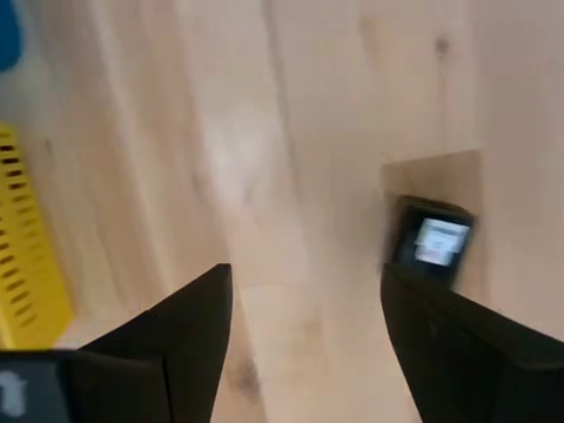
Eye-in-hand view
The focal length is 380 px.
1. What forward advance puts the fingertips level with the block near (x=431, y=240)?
Around 2.1 inches to go.
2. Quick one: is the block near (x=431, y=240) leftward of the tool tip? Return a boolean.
false
